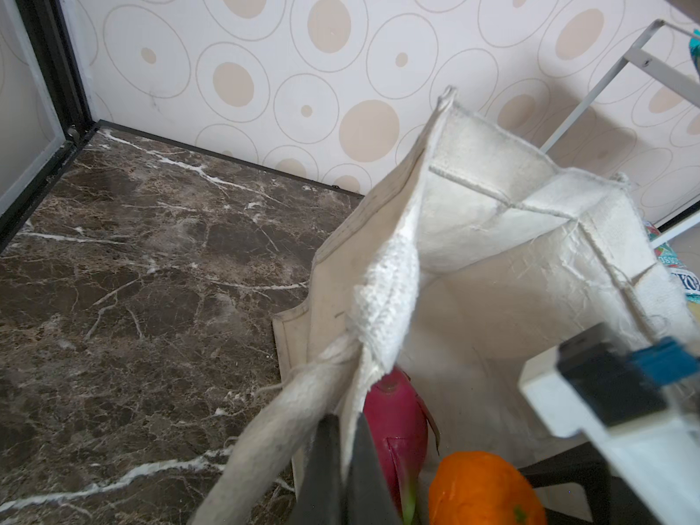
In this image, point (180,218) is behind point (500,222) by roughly 19.8 centimeters.
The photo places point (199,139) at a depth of 48.8 centimeters.
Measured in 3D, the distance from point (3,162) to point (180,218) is 20.8 centimeters.
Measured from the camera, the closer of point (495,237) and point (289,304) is point (495,237).
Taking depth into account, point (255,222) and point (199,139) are 19.2 centimeters apart.
